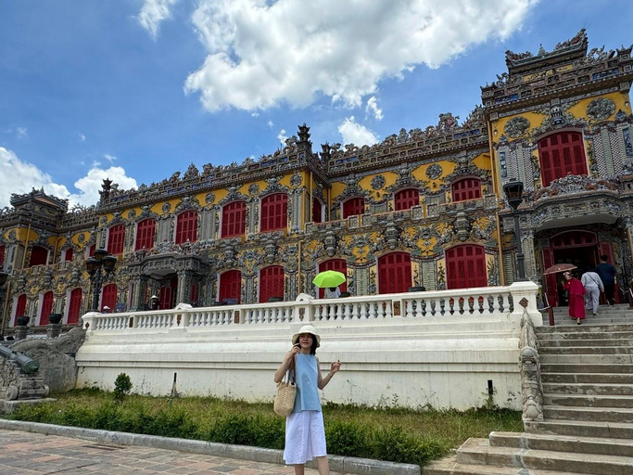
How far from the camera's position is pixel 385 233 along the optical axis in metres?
18.4

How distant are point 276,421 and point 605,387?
4894 mm

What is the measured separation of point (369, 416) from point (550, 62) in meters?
16.4

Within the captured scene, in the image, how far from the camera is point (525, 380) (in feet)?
22.0

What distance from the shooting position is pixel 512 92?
58.1ft

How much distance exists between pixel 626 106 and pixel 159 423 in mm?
17355

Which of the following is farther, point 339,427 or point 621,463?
point 339,427

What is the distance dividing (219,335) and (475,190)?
40.4ft

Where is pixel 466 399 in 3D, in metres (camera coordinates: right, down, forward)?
(2.68, 2.89, 8.34)

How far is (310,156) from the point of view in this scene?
21.3m

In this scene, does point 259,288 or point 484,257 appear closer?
point 484,257

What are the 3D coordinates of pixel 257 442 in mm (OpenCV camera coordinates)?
(-808, 2800, 6420)

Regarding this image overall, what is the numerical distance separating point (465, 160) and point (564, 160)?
3940 millimetres

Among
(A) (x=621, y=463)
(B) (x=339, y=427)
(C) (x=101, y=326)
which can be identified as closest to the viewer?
(A) (x=621, y=463)

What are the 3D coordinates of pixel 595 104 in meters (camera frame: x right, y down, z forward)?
(9.90, -4.72, 16.45)

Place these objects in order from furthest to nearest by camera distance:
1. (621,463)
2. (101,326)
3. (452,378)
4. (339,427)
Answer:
(101,326) > (452,378) > (339,427) > (621,463)

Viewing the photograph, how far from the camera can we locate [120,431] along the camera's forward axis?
25.2 ft

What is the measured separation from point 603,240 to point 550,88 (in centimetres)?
585

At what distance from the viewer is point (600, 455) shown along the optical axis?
17.5ft

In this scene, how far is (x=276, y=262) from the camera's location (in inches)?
802

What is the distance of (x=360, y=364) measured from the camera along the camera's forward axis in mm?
9397

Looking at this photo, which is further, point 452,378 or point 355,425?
point 452,378

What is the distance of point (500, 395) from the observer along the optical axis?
809 cm
